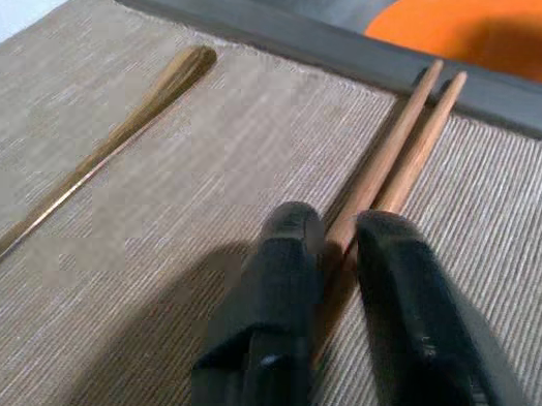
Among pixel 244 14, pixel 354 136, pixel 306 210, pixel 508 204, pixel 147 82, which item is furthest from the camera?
pixel 244 14

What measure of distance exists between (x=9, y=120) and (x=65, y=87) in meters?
0.025

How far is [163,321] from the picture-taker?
0.117m

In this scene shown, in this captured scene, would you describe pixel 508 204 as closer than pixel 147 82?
Yes

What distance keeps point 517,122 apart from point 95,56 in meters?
0.174

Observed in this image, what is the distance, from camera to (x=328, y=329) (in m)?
0.109

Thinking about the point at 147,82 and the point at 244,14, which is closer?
the point at 147,82

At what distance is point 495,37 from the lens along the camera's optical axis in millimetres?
325

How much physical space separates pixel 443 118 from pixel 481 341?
9.9cm

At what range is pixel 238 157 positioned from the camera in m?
0.145

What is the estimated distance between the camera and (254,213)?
0.434ft

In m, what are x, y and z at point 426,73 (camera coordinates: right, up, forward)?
(0.061, 0.050, 0.157)

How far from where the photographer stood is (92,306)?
0.397 feet

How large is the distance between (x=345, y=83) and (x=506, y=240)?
83mm

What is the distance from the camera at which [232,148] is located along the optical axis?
0.148m

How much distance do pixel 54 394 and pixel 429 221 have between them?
11.3 cm

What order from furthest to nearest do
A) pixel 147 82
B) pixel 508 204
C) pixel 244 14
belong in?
pixel 244 14 > pixel 147 82 > pixel 508 204

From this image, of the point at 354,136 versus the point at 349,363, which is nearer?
the point at 349,363

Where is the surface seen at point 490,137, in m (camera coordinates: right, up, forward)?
(0.077, 0.023, 0.140)

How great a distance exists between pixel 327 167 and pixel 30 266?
0.098m

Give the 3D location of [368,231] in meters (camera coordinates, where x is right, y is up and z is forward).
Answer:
(0.021, -0.006, 0.089)

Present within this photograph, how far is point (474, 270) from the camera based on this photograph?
0.115m

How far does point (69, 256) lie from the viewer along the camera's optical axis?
0.428ft
